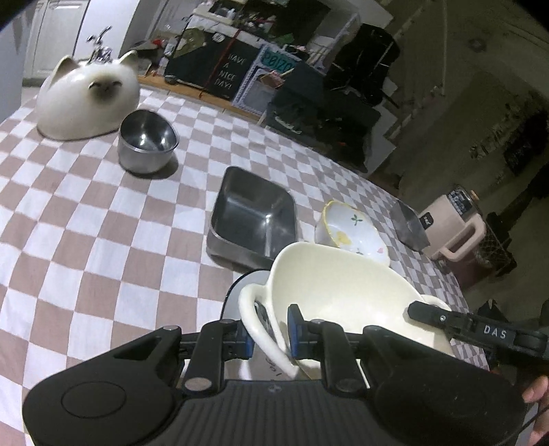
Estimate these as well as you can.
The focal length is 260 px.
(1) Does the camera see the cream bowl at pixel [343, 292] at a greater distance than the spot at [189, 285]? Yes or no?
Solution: no
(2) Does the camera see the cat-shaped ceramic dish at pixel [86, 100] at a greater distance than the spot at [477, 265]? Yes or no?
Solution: no
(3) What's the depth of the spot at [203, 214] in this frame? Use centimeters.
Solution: Approximately 31.2 cm.
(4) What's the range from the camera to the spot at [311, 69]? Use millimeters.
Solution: Its depth is about 1506 mm.
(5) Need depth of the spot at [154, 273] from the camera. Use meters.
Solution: Close to 0.232 m.
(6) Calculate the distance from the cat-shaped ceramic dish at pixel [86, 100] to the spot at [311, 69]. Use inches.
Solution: About 69.8 in, straight-line.
